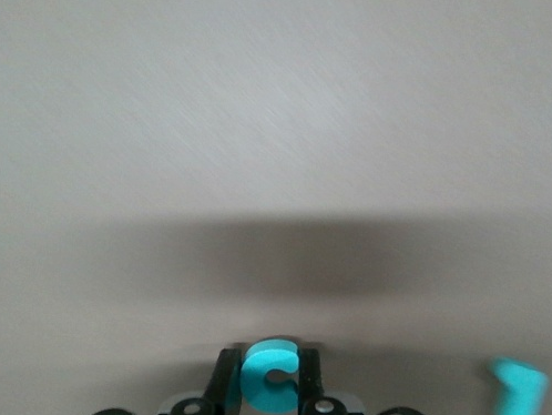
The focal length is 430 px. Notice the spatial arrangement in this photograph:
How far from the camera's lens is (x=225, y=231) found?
16.4 centimetres

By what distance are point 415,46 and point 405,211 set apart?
0.061 meters

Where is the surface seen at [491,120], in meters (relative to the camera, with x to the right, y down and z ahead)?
(0.081, -0.033, 0.158)

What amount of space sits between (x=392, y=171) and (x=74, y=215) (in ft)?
0.399

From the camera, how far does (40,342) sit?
0.555ft

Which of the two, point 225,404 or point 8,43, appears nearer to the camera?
point 225,404

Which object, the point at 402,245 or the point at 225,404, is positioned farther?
the point at 402,245

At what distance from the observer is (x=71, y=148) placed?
0.537 ft

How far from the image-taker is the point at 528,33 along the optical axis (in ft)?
0.509

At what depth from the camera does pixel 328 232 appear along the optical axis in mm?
163

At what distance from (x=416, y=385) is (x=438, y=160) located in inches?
3.48

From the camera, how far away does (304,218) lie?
16.3cm

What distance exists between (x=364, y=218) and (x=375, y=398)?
72 mm

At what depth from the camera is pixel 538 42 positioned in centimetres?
15.5

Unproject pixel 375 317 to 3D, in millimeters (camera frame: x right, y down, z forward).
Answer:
(39, 43, 164)

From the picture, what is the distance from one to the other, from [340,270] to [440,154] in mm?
58

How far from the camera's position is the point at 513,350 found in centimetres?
16.3

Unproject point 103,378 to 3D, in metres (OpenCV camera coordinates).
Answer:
(-0.067, 0.067, 0.169)

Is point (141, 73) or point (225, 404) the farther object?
point (141, 73)

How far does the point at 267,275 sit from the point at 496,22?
0.127m

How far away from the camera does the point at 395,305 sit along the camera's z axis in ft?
0.537
